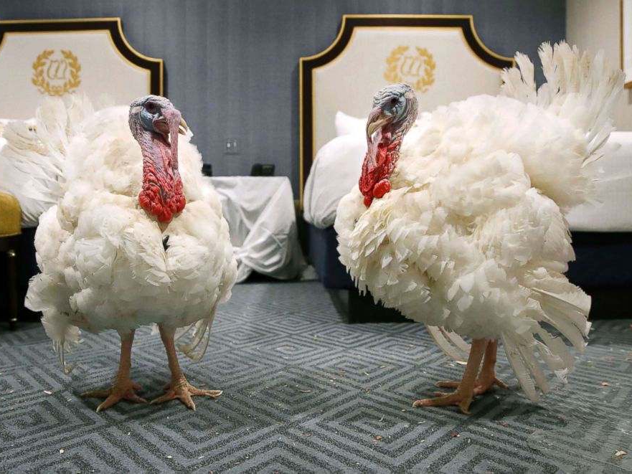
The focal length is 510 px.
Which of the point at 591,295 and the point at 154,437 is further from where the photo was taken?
the point at 591,295

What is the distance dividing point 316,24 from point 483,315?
153 inches

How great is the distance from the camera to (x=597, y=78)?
4.52 ft

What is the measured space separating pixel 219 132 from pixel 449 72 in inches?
82.2

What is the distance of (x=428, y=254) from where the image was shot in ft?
3.98

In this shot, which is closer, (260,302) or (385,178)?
(385,178)

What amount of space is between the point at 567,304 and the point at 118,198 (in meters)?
1.16

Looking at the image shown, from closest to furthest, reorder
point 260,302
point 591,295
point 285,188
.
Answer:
1. point 591,295
2. point 260,302
3. point 285,188

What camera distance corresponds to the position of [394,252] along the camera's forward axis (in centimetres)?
126

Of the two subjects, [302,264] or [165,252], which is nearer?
[165,252]

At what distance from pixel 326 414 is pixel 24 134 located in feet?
4.12

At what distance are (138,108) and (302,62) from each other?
3.30 metres

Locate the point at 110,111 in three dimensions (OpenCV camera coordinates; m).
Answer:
(-0.61, -0.38, 1.49)

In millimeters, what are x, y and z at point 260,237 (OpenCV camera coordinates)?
(-404, 5, 3679)

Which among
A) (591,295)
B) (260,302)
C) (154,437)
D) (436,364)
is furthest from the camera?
(260,302)

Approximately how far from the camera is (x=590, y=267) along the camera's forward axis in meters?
2.33

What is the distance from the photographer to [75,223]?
1278 millimetres

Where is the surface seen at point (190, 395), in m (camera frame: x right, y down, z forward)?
(-0.35, 0.44, 1.40)

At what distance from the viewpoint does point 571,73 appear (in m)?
1.41

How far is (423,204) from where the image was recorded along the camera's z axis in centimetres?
124

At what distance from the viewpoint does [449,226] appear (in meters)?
1.23

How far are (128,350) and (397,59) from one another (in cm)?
377

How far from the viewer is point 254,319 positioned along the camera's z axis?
244cm
